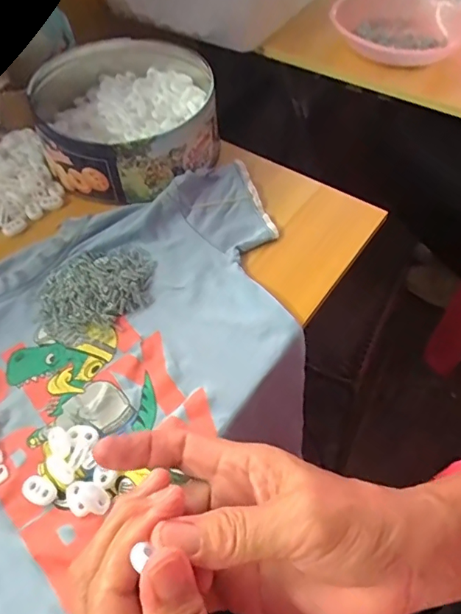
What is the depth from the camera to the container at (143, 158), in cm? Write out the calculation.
Edges: (35, 121), (217, 121)
Actual span across the view ≈ 19.5 cm
Span in the image = 217 - 35 = 182 px
Focal length ≈ 480 px
Distance = focal length · actual span / span in the image = 480 · 19.5 / 182 = 51.4 cm
